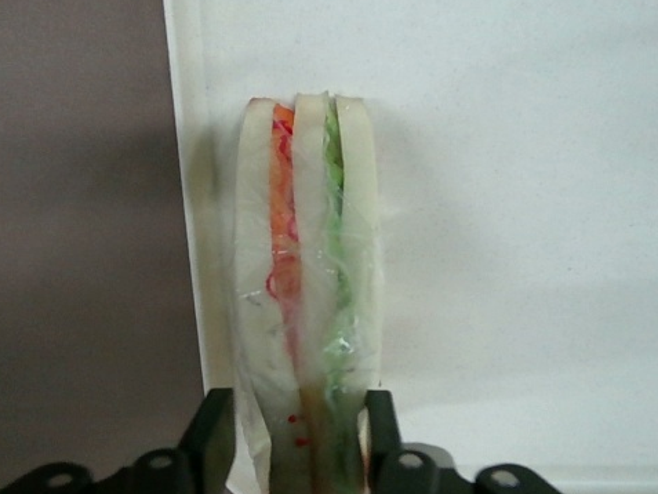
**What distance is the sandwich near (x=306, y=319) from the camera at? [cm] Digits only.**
15.2

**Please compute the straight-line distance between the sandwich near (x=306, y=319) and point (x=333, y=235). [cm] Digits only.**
2.7

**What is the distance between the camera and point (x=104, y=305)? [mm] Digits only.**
250

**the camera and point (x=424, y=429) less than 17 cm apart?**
No.

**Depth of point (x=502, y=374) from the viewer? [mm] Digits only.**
249

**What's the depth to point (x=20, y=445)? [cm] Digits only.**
27.6

